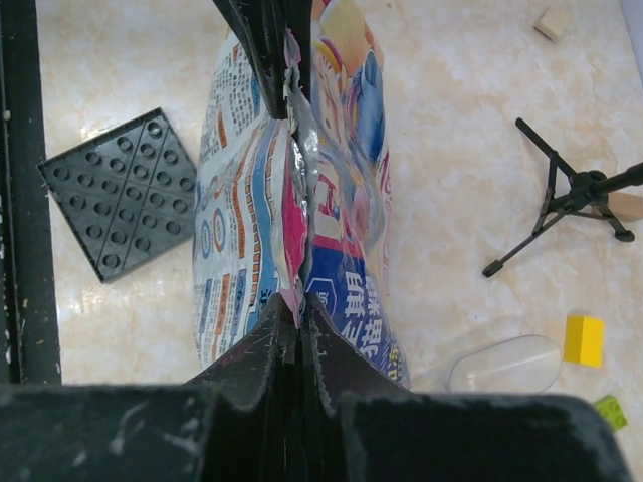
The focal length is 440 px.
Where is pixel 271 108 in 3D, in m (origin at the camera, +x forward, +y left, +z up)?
(0.152, 0.017, 0.046)

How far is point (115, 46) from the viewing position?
43.9 cm

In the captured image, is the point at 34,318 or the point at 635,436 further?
the point at 635,436

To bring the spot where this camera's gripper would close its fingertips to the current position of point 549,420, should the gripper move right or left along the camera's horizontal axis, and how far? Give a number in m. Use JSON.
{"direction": "right", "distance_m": 0.026}

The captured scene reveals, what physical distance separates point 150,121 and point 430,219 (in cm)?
30.8

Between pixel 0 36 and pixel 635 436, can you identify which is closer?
pixel 0 36

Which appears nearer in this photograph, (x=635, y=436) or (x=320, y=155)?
(x=320, y=155)

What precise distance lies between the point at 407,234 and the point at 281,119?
1.086 feet

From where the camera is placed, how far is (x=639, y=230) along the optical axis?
0.526 metres

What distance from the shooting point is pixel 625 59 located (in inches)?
22.24

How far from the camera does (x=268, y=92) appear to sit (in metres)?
0.146

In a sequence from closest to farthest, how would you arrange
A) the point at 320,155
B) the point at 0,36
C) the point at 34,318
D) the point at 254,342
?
the point at 254,342 → the point at 320,155 → the point at 34,318 → the point at 0,36

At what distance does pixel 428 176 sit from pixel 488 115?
110 mm

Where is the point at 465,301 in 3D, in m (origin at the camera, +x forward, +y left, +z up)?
(0.467, -0.154, -0.065)

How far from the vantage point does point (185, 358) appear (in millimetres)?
404

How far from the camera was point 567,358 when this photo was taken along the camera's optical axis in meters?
0.475

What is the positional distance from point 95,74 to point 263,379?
45.6 centimetres

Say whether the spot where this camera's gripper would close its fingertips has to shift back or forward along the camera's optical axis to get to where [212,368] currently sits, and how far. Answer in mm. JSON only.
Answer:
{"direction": "back", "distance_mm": 62}

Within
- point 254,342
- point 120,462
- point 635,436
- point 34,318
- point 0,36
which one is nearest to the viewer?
point 120,462

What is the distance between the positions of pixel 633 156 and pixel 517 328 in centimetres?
27.3

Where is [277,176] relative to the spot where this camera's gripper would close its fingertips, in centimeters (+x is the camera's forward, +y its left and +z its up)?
(0.8, 0.8, 4.5)

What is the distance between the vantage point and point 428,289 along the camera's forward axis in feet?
1.514

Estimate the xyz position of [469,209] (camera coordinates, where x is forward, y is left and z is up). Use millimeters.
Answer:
(486, -164, 35)

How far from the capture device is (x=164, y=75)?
44.4 cm

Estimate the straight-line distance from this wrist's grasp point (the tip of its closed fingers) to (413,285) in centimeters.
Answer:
32.8

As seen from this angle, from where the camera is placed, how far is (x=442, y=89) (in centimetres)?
50.4

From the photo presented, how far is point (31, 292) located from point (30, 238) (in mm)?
51
